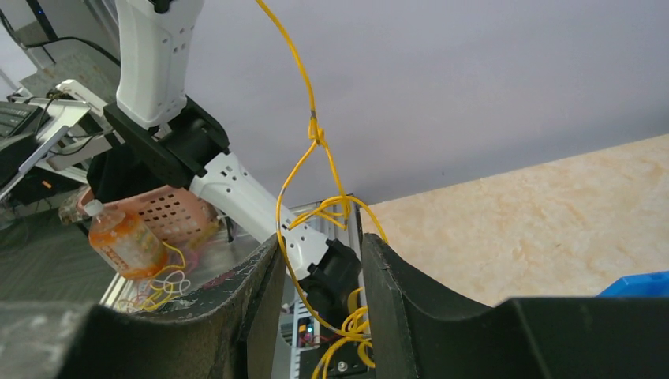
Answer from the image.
The forward offset of the blue bin at [647, 284] from the gripper's fingertips along the tool axis is 78 mm.
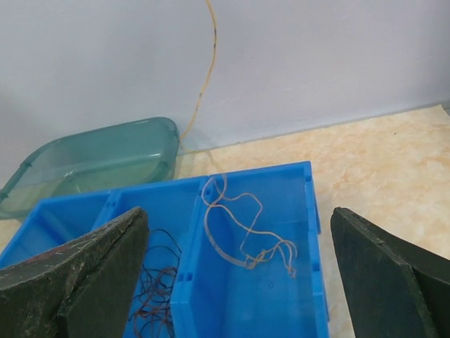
The forward offset of the blue three-compartment plastic bin at [246, 311] from the gripper's fingertips along the tool axis is 67 mm.
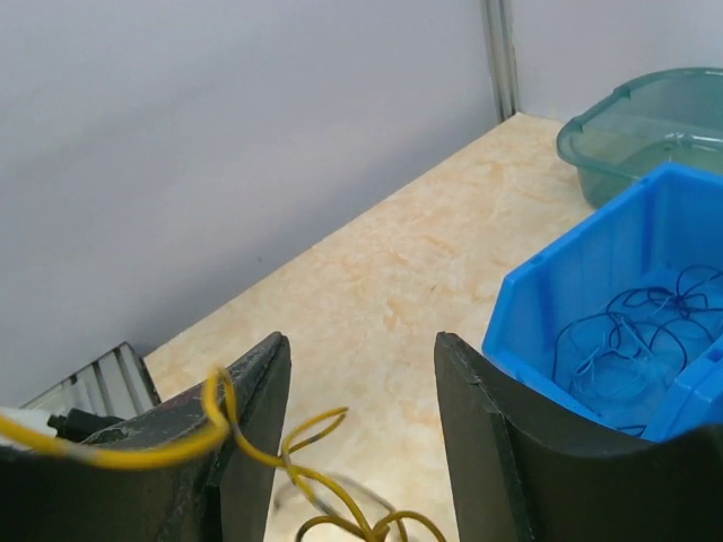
The forward offset of the blue bin at [707, 242] from the gripper's fingertips along the tool axis is 222 mm.
